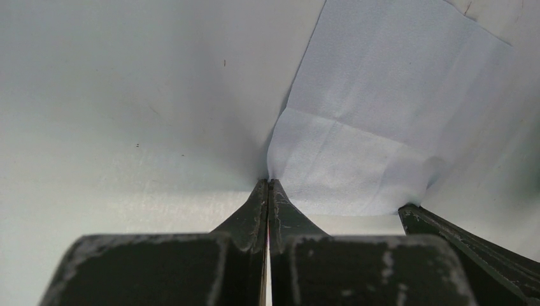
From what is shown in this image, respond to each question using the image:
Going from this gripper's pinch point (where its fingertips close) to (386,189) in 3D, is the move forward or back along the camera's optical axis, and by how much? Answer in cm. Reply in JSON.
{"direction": "forward", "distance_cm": 3.7}

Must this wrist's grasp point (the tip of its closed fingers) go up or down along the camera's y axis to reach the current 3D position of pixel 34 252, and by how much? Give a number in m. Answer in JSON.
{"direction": "down", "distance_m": 0.028}

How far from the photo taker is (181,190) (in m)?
0.137

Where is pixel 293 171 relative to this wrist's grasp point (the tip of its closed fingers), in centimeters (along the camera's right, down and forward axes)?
(1.4, -0.8, 0.5)

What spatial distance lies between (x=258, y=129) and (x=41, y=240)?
11.4cm

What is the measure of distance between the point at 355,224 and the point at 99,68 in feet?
0.578

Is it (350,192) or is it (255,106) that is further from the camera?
(350,192)

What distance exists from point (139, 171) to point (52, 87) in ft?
0.151

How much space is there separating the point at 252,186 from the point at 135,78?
0.078 m

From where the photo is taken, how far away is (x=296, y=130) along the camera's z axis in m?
0.142

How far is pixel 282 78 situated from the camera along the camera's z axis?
0.126 metres

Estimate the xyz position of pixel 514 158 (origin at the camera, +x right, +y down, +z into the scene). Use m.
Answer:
(0.202, 0.004, 0.224)

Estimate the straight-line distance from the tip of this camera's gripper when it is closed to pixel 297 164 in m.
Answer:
0.020

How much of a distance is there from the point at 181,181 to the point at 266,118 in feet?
0.171

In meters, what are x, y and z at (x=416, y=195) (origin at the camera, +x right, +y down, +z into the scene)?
(0.108, 0.031, 0.202)

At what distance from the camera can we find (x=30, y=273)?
0.434ft

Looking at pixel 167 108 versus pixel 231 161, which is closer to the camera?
pixel 167 108

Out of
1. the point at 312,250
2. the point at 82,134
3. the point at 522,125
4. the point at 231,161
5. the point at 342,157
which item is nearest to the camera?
the point at 312,250

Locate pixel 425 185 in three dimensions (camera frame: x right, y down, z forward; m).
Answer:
(0.114, 0.023, 0.201)

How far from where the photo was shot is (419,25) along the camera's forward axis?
136mm

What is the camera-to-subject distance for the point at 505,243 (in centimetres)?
30.4

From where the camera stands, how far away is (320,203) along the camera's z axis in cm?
17.3

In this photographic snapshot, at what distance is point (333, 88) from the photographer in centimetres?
13.7

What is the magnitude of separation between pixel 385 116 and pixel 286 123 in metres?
0.061

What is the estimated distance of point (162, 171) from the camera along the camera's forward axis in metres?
0.129

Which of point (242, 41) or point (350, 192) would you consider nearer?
point (242, 41)

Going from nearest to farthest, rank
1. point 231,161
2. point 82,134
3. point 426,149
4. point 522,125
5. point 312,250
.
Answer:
point 312,250 → point 82,134 → point 231,161 → point 426,149 → point 522,125
